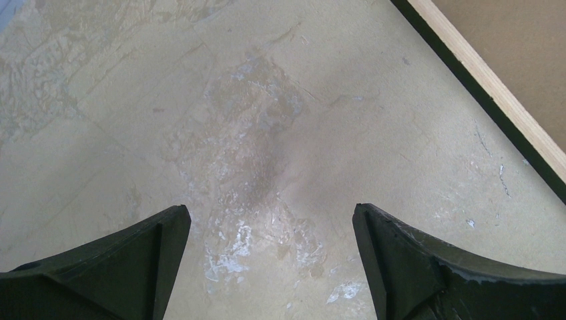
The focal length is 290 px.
How far does the hand have to reach forward to get level with the brown backing board at <504, 108> in centimetres? Leave out the unit.
Answer:
11.5
Could you tell me how far to the left or right the brown backing board at <504, 108> is from the fingers in centimetres? Leave out the unit. Use signs: + is right.
Answer:
19.3
